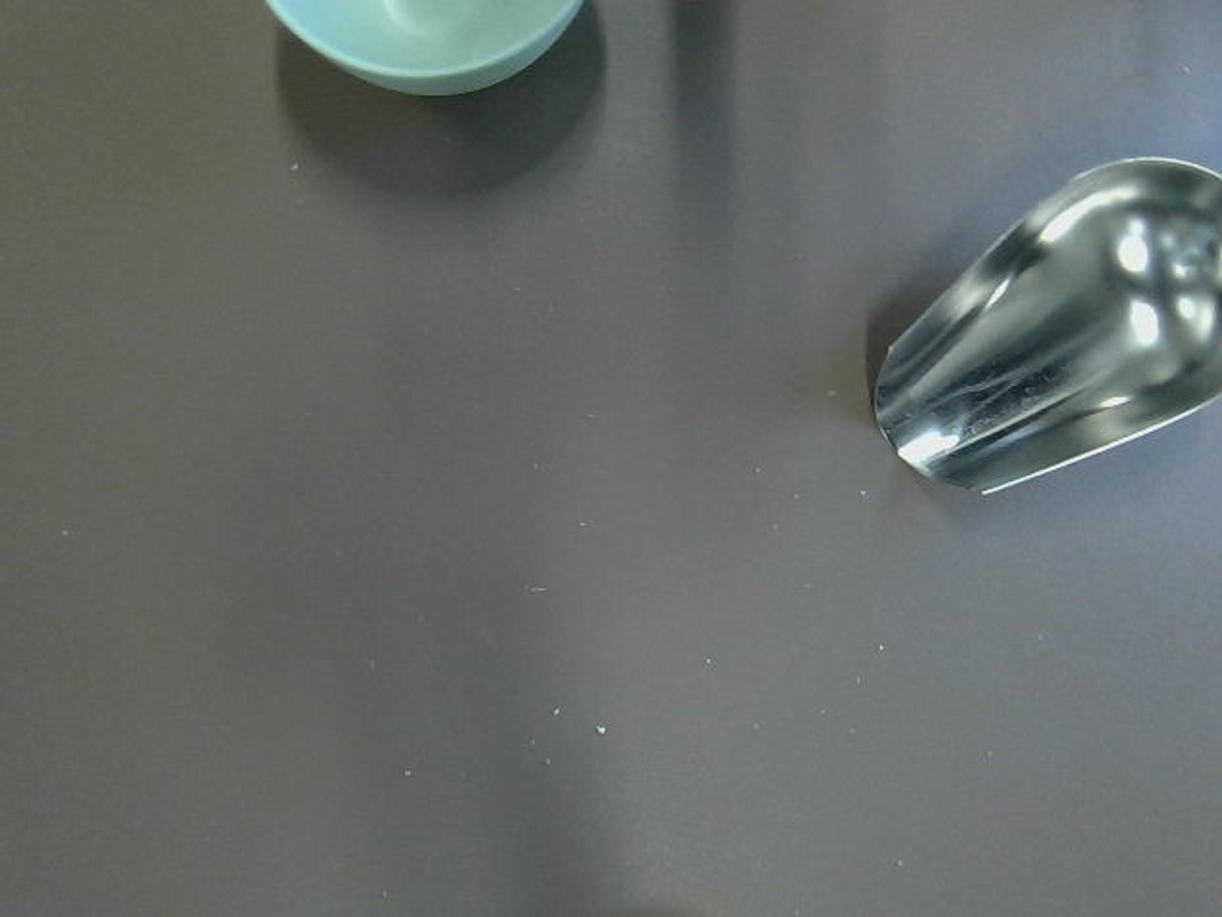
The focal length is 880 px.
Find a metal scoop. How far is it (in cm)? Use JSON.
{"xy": [1075, 342], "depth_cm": 33.9}
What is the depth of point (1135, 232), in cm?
33.6
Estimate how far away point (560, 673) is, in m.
0.359
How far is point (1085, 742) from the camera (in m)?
0.359
